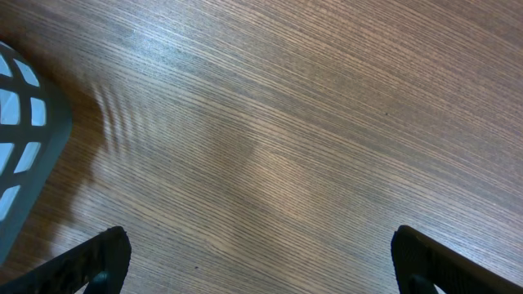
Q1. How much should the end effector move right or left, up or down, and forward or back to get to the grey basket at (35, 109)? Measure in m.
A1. Travel 0.141 meters left, 0.022 meters up and 0.086 meters forward.

